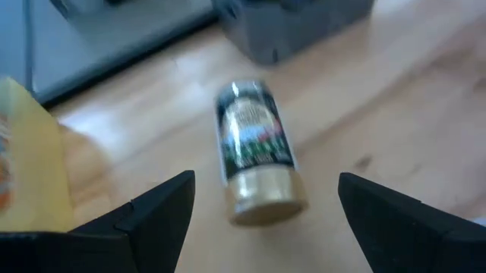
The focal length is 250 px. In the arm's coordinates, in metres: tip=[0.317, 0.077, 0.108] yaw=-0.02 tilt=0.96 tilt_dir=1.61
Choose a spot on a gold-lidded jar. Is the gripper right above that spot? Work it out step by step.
Gold-lidded jar: at (263, 186)
Going straight down, the gripper lands at: (269, 238)
Error right in the image ≈ -0.002 m
Error up in the image ≈ 0.018 m
Image right, in the arm's axes = (cos(yaw), sin(yaw)) = (cos(-0.02), sin(-0.02)) = (1.000, -0.020)
Image up, in the arm's axes = (-sin(yaw), cos(yaw)) = (0.020, 1.000)
Move = error right × image right + error up × image up = -0.002 × (1.000, -0.020) + 0.018 × (0.020, 1.000) = (-0.002, 0.018) m
Target = tip + move = (0.317, 0.077) + (-0.002, 0.018) = (0.315, 0.095) m
Distance to move = √((-0.002)² + 0.018²) = 0.018 m
Lined up (within 0.02 m)? 0.018 < 0.02, so yes
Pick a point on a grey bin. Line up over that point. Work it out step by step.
Grey bin: at (272, 27)
Going straight down, the gripper lands at: (269, 238)
Error right in the image ≈ 0.013 m
Error up in the image ≈ 0.185 m
Image right, in the arm's axes = (cos(yaw), sin(yaw)) = (cos(-0.02), sin(-0.02)) = (1.000, -0.020)
Image up, in the arm's axes = (-sin(yaw), cos(yaw)) = (0.020, 1.000)
Move = error right × image right + error up × image up = 0.013 × (1.000, -0.020) + 0.185 × (0.020, 1.000) = (0.017, 0.185) m
Target = tip + move = (0.317, 0.077) + (0.017, 0.185) = (0.334, 0.262) m
Distance to move = √(0.017² + 0.185²) = 0.186 m
Lined up before moving (within 0.02 m)? 0.186 ≥ 0.02, so no
